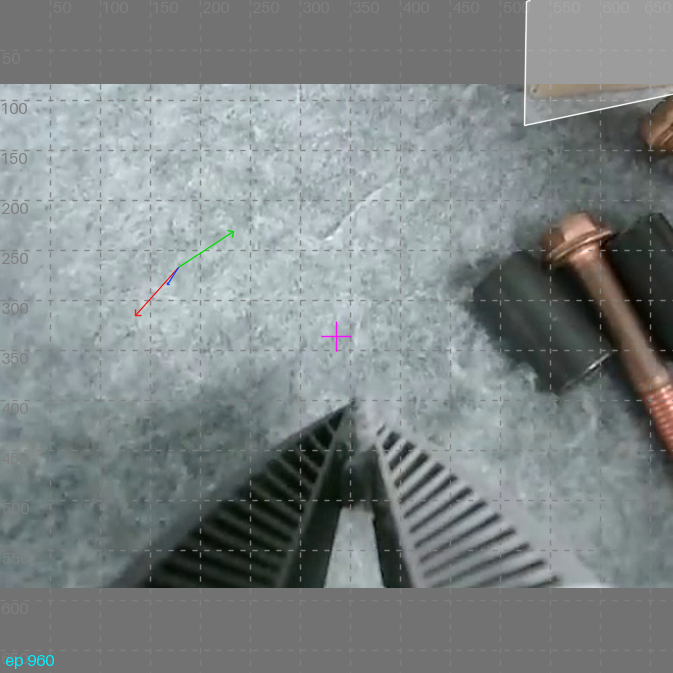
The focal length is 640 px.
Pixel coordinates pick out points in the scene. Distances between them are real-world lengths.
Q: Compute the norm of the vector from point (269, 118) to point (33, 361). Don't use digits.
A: Nine centimetres.
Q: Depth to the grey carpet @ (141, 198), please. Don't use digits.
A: Nineteen centimetres.
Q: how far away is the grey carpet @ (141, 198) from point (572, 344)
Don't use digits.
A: Thirteen centimetres.
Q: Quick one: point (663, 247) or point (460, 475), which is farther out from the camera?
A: Point (663, 247).
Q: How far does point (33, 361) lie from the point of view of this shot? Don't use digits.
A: Eighteen centimetres.
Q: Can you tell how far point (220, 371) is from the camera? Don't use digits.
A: Seventeen centimetres.
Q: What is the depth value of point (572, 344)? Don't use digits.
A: Fourteen centimetres.
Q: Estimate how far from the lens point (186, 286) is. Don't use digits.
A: Eighteen centimetres.
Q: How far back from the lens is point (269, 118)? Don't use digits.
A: Nineteen centimetres.
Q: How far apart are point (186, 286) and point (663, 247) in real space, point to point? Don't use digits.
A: Twelve centimetres.
